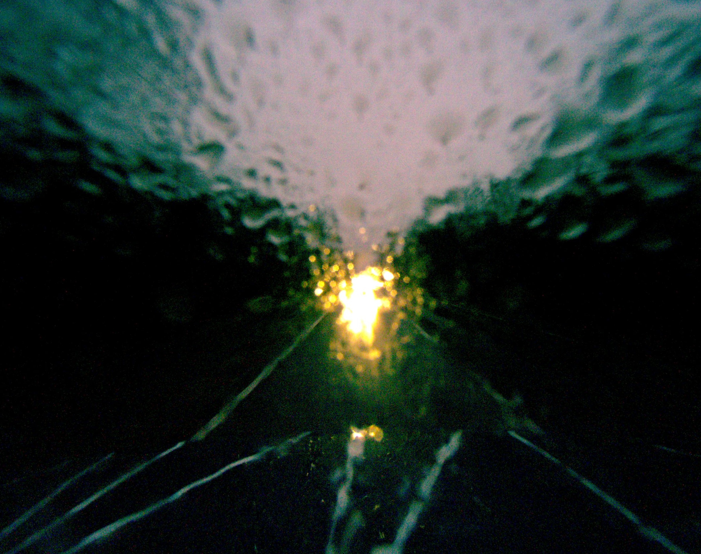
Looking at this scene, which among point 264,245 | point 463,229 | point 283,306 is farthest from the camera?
point 463,229

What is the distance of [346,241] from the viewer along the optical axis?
57.5 meters

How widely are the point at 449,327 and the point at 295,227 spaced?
3999 centimetres

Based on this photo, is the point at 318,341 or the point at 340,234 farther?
the point at 340,234

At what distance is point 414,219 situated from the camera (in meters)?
63.1

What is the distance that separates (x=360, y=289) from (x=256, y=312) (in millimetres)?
16013

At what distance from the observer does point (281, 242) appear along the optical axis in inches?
1234

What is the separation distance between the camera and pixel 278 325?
472 inches

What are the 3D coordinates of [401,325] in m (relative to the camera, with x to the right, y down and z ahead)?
(1.74, 1.66, 10.02)

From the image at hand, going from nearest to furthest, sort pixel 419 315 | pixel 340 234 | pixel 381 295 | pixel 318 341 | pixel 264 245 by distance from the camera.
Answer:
pixel 318 341
pixel 419 315
pixel 381 295
pixel 264 245
pixel 340 234

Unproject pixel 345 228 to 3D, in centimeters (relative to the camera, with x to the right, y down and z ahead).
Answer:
(-101, -952, 5896)

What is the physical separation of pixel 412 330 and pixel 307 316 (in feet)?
22.7

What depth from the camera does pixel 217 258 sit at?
22.4 m

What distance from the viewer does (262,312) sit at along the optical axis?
16801 millimetres

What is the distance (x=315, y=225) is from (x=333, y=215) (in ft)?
18.8

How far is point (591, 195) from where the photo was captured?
15983mm

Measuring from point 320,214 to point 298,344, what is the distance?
1957 inches

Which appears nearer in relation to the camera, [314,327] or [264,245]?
[314,327]

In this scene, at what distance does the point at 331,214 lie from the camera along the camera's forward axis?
5850 cm

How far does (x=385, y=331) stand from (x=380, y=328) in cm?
46

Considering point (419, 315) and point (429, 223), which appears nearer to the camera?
point (419, 315)

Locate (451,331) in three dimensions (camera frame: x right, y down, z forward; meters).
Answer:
(3.11, 1.67, 8.98)

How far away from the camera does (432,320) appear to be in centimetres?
1132
